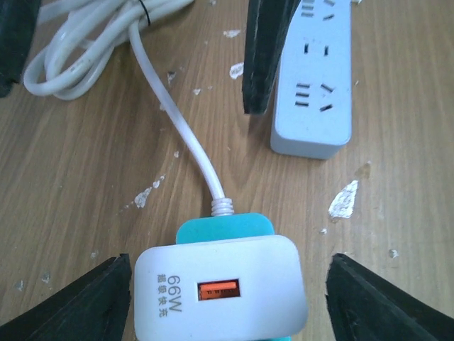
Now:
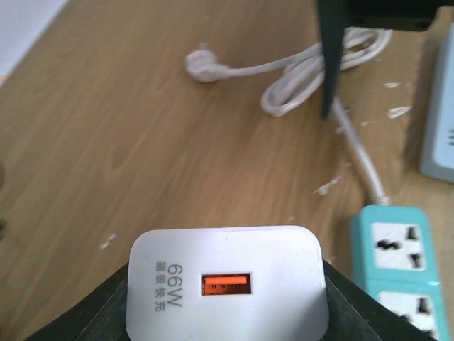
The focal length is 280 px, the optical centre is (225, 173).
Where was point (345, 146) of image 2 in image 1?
[172, 128]
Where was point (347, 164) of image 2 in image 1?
[175, 154]
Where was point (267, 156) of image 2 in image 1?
[58, 161]
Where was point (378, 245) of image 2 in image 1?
hidden
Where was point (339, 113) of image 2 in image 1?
[157, 80]
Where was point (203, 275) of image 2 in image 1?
moved
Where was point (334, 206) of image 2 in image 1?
[158, 221]
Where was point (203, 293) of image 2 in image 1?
moved
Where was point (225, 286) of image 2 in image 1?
moved
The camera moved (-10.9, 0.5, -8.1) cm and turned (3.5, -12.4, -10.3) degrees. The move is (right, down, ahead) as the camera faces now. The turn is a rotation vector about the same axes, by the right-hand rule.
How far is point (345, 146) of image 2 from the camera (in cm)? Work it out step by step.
Same point in image 1: (172, 128)
Lens distortion: small
Corrected for the turn = (172, 128) rotated by (-3.5, 12.4, 10.3) degrees = (240, 143)
Shift in x = 240 - 345 = -105 px
Pixels from centre = 240 - 225 = 15 px
Depth = (focal length * move right - pixels from centre * move ahead) / shift = (280 * (-10.9) - 15 * (-8.1)) / (-105) = (-3052 - (-121.5)) / (-105) = -2930.5 / (-105) = 27.9 cm
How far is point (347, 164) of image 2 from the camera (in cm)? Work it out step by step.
Same point in image 1: (175, 154)
Lens distortion: small
Corrected for the turn = (175, 154) rotated by (-3.5, 12.4, 10.3) degrees = (238, 168)
Shift in x = 238 - 347 = -109 px
Pixels from centre = 238 - 225 = 13 px
Depth = (focal length * move right - pixels from centre * move ahead) / shift = (280 * (-10.9) - 13 * (-8.1)) / (-109) = (-3052 - (-105.3)) / (-109) = -2946.7 / (-109) = 27.0 cm
